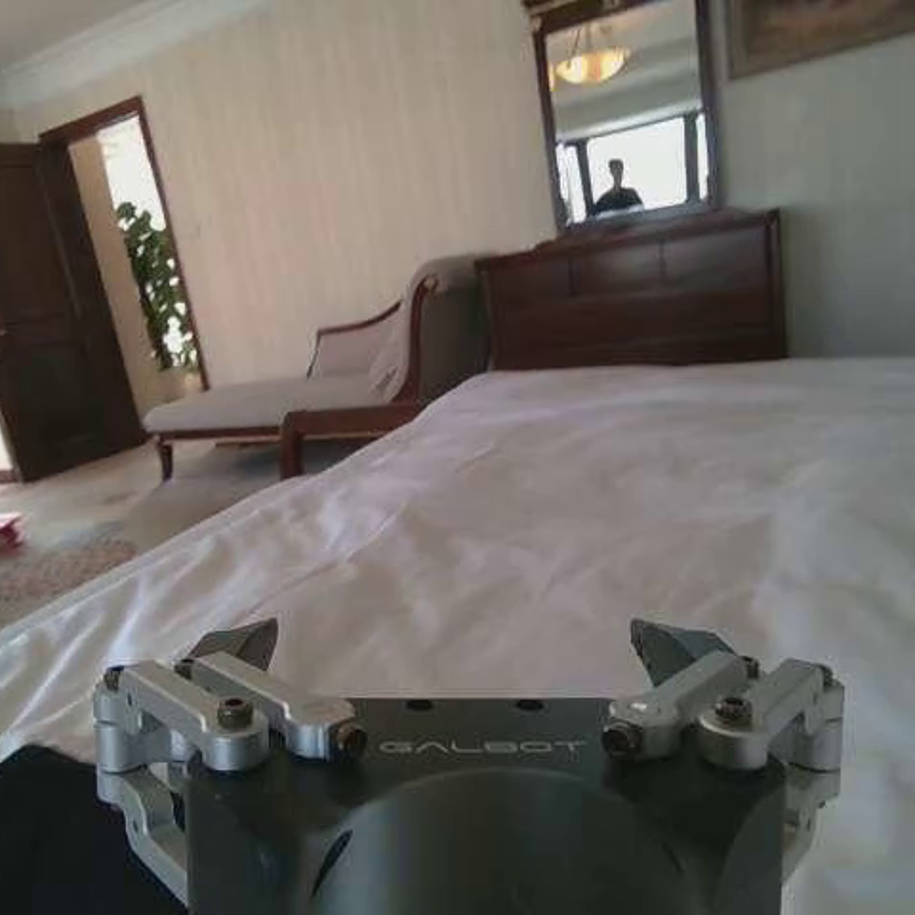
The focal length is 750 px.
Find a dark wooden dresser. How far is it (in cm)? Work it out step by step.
Position in the image: (681, 290)
Edge pixels: (487, 303), (780, 283)
Apparent span = sqrt((780 - 487)**2 + (303 - 283)**2) = 294 px
Physical span ~ 110.7 cm
Depth = focal length * physical span / apparent span = 750 * 110.7 / 294 = 282.4 cm
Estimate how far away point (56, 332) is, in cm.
472.2
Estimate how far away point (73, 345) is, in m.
4.816
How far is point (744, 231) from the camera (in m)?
2.605
